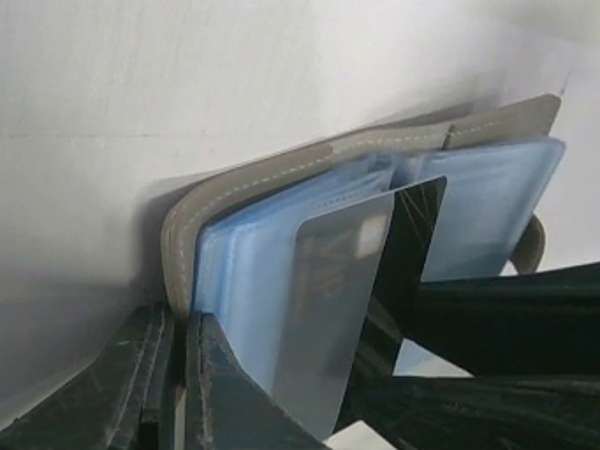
<question>What's the camera depth reading for the spot at 145,166? Use a full sentence.</question>
<answer>The distance between the lens and the spot at 145,166 is 130mm.</answer>
<question>Of the spot at 215,146 and the spot at 597,348, which has the smaller depth? Use a full sentence.</question>
<answer>Of the spot at 215,146 and the spot at 597,348, the camera is closer to the spot at 215,146.</answer>
<question>Depth reading at the spot at 400,18? Use a full sentence.</question>
<answer>Measured from the camera, the spot at 400,18 is 172mm away.</answer>
<question>From this vantage point, how far off is the spot at 284,44? Use a full sentence.</question>
<answer>The distance between the lens and the spot at 284,44 is 144mm.</answer>
<question>Quick one: depth of the spot at 563,428? Use a full sentence.</question>
<answer>The camera sees the spot at 563,428 at a depth of 169mm.</answer>
<question>How far does the camera sit from the spot at 444,273? Use a full sentence.</question>
<answer>From the viewpoint of this photo, the spot at 444,273 is 223mm away.</answer>
<question>how far apart the spot at 444,273 and the spot at 145,166
Use a full sentence.</question>
<answer>Measured point to point, the spot at 444,273 and the spot at 145,166 are 122mm apart.</answer>
